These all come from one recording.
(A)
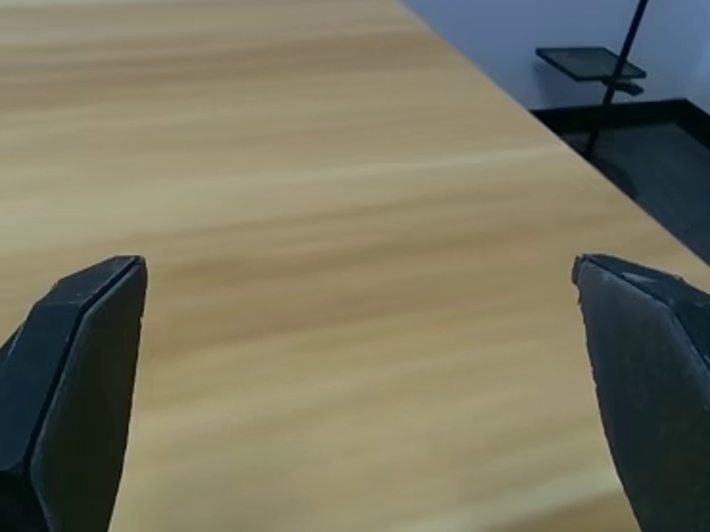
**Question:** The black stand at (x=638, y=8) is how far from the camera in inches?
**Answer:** 63.4 inches

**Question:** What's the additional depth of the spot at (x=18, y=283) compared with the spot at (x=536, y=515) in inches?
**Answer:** 1.4 inches

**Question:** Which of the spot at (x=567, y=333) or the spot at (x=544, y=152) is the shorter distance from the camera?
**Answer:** The spot at (x=567, y=333)

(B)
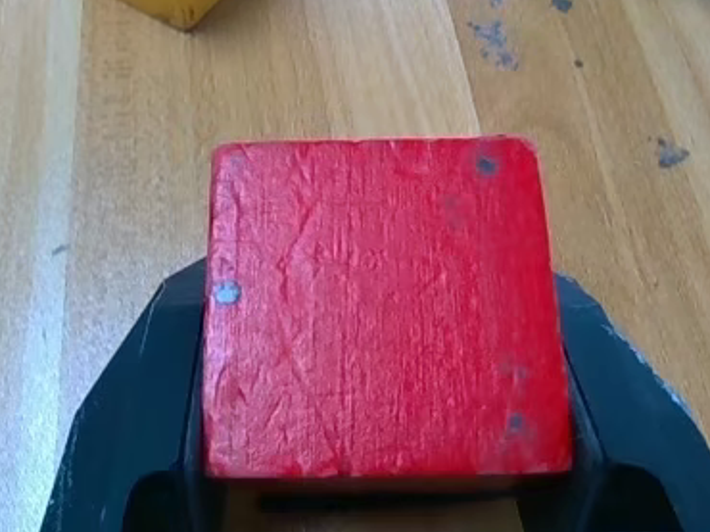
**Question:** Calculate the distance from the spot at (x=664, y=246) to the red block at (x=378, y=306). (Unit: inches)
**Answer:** 3.2 inches

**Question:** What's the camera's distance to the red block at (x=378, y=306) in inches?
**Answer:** 3.2 inches

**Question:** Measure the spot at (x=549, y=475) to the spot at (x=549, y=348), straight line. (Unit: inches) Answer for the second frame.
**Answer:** 0.5 inches

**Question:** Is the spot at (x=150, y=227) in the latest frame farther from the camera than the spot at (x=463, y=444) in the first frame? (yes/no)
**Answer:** No

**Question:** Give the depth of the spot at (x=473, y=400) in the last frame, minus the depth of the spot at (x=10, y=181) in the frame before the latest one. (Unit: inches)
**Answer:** -7.5 inches

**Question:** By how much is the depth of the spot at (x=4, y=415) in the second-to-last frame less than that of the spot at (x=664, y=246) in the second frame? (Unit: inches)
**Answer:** 2.4 inches

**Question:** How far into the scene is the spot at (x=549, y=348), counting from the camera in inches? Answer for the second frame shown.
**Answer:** 3.1 inches

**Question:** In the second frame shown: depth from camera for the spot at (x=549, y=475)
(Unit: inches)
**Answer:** 3.0 inches

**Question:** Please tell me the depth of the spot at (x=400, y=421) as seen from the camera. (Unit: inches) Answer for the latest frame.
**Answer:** 3.0 inches

